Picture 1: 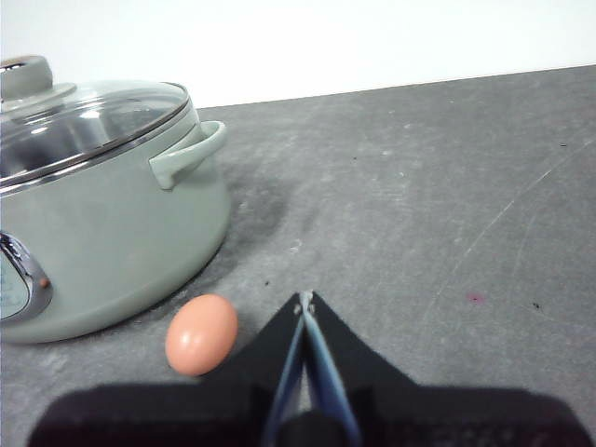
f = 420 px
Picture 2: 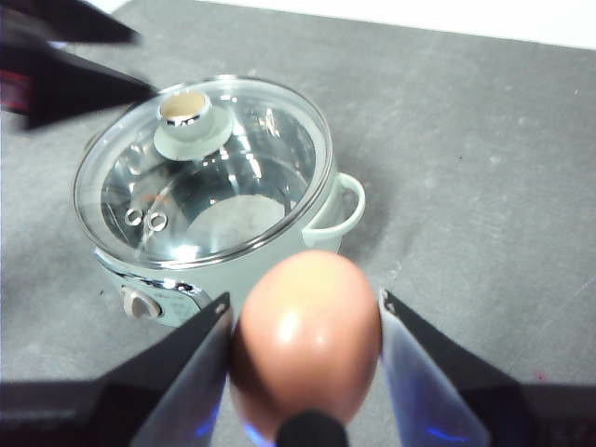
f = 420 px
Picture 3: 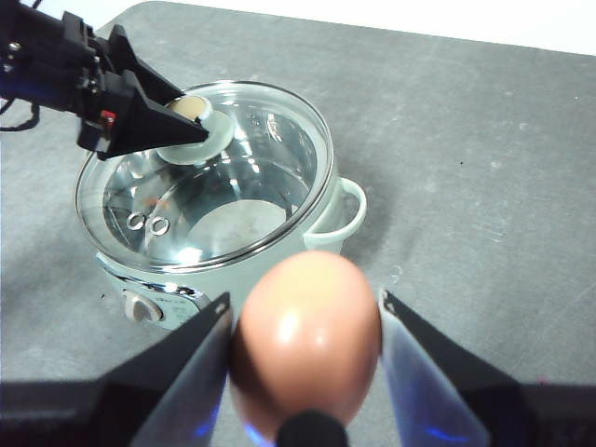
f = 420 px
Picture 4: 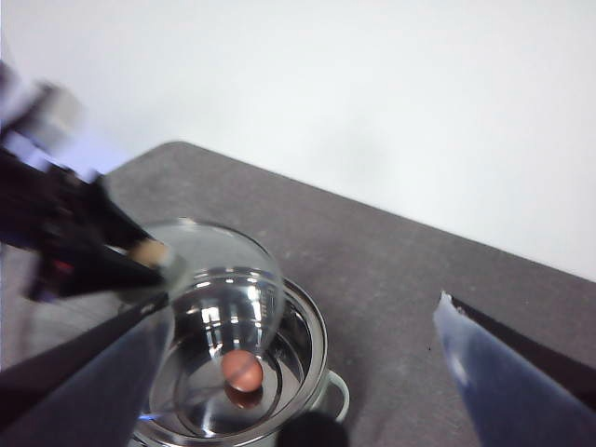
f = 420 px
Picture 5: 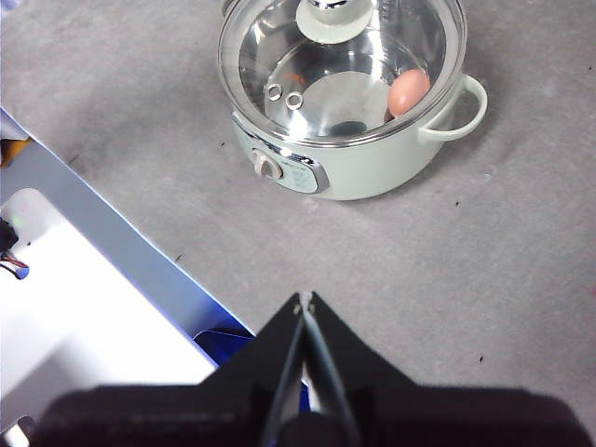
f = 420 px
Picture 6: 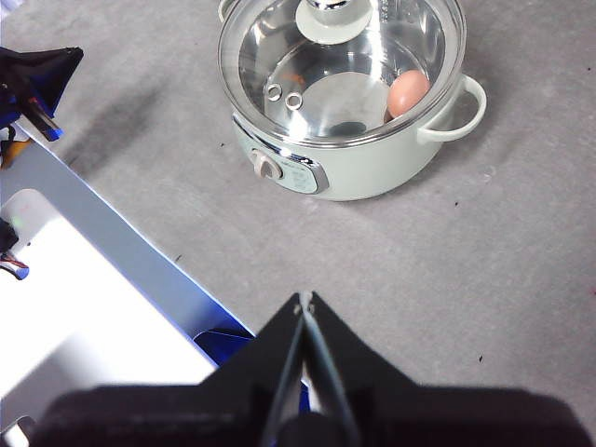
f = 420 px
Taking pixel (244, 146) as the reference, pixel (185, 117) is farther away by 12.2 centimeters.
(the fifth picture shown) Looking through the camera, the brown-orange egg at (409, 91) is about 43.6 centimeters away.
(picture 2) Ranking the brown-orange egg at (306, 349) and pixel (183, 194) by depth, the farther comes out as pixel (183, 194).
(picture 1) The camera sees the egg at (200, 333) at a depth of 26.9 centimeters.
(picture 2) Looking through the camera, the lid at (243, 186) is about 51.5 centimeters away.
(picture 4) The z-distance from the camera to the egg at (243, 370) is 52.2 centimeters.
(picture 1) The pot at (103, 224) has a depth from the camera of 28.1 centimeters.
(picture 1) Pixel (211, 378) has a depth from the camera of 8.1 centimeters.
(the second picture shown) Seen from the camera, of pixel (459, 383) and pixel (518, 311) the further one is pixel (518, 311).
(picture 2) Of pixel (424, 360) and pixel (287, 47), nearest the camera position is pixel (424, 360).
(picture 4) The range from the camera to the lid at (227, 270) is 54.7 centimeters.
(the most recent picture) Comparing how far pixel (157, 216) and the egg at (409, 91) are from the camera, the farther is pixel (157, 216).
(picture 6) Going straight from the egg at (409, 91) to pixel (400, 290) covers 20.9 centimeters.
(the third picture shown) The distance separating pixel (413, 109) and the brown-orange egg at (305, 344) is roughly 57.0 centimeters.
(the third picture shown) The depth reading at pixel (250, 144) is 47.7 centimeters.
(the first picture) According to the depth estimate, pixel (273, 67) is 79.1 centimeters from the camera.
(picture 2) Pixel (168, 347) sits 9.2 centimeters from the camera.
